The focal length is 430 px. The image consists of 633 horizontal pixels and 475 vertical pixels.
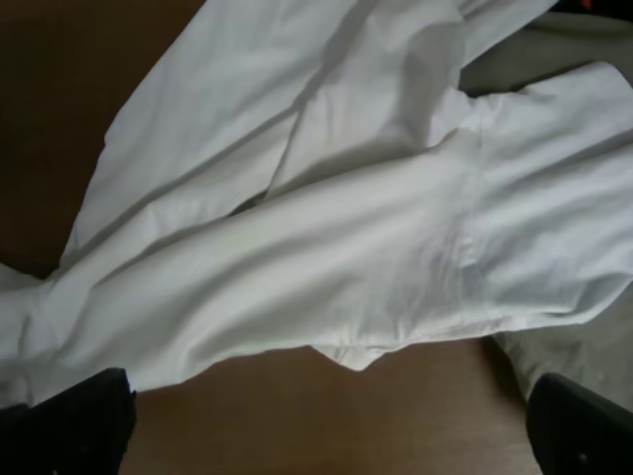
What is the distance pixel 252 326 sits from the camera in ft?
1.159

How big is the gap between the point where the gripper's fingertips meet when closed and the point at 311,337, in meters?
0.255

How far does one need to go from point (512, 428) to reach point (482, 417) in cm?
2.6

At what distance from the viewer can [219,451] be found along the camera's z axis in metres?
0.362

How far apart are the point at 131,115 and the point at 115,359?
219mm

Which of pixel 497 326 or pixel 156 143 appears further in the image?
pixel 156 143

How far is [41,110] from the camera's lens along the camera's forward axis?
411mm

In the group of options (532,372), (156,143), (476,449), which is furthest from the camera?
(156,143)

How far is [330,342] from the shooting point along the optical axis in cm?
34.5

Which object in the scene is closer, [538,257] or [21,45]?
[538,257]

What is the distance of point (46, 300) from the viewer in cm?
37.1

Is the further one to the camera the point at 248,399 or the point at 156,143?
the point at 156,143

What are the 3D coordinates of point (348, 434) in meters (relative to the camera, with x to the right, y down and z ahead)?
(0.027, 0.164, 0.354)

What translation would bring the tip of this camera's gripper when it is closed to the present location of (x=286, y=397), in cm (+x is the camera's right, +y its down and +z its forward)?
(-2.8, 10.0, 26.7)

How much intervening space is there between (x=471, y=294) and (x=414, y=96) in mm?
165

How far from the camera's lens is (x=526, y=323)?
30.8 cm

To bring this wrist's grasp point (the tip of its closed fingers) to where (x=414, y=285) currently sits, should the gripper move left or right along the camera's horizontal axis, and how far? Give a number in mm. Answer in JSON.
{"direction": "right", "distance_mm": 75}

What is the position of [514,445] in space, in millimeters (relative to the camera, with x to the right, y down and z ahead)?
(162, 169, 341)

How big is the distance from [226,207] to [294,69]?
0.463 feet

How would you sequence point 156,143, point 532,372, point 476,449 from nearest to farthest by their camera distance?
point 532,372 → point 476,449 → point 156,143

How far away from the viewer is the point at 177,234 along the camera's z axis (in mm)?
376

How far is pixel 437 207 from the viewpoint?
1.102ft

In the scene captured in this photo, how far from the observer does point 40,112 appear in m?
0.410

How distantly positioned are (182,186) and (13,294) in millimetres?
173

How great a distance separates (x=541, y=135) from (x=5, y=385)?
19.23 inches

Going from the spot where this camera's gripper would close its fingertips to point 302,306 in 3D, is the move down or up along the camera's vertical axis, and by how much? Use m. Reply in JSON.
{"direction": "down", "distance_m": 0.022}

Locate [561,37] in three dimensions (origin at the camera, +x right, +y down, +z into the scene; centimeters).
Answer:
(18.9, -15.5, 32.2)
